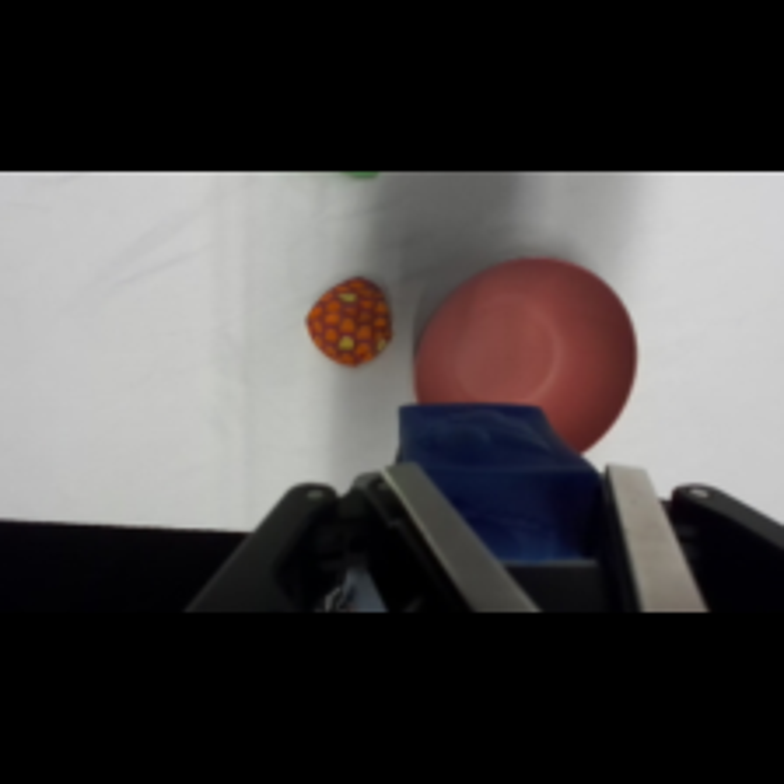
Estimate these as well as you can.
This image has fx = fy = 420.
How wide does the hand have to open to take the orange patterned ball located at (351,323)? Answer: 6.8 centimeters
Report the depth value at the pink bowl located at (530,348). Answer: 38.8 centimeters
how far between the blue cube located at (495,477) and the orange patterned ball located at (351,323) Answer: 23.4 centimeters
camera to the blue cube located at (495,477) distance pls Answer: 11.8 centimeters
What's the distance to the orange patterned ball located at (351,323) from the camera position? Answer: 33.0 centimeters
